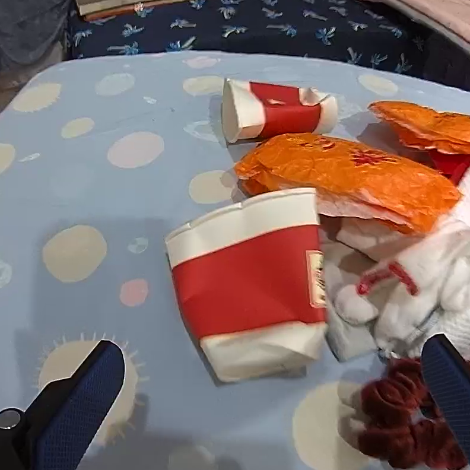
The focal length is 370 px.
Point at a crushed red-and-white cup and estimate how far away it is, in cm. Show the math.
Position in the image: (246, 263)
Endpoints: (237, 203), (267, 374)
Size in the image = sqrt((267 - 237)^2 + (374 - 203)^2) = 174 px
True size ≈ 8.8 cm
Depth = focal length * true size / size in the image = 370 * 8.8 / 174 = 18.7 cm
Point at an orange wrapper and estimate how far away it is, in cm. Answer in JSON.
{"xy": [358, 180], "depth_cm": 20.0}
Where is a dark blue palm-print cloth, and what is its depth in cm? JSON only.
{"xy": [292, 17], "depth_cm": 60.0}
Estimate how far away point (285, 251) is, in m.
0.176
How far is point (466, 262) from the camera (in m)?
0.187
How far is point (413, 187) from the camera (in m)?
0.198
